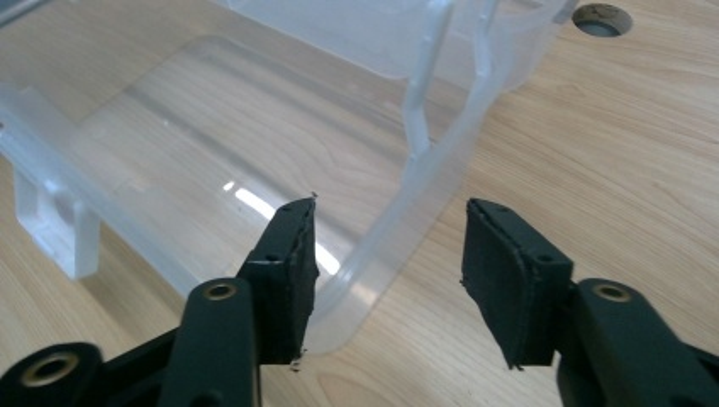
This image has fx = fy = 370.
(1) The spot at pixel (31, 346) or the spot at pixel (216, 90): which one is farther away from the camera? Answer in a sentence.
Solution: Measured from the camera, the farther of the spot at pixel (31, 346) and the spot at pixel (216, 90) is the spot at pixel (216, 90).
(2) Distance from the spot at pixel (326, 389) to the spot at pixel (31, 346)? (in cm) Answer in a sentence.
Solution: The actual distance between the spot at pixel (31, 346) and the spot at pixel (326, 389) is close to 18.5 centimetres.
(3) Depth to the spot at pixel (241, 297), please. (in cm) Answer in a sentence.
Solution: Measured from the camera, the spot at pixel (241, 297) is 6.6 centimetres away.
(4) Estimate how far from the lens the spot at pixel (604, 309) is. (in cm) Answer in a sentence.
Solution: The spot at pixel (604, 309) is at a depth of 6.2 centimetres.
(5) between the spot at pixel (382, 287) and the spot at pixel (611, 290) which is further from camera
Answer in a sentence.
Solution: Of the spot at pixel (382, 287) and the spot at pixel (611, 290), the camera is farther from the spot at pixel (382, 287).
